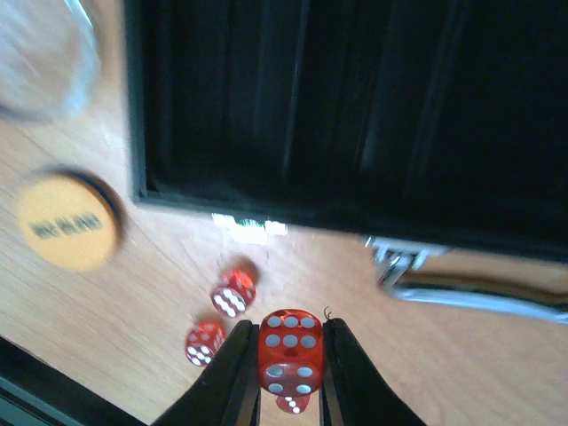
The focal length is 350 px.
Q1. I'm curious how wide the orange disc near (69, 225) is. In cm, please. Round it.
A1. 5 cm

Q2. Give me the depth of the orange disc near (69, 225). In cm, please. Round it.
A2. 16 cm

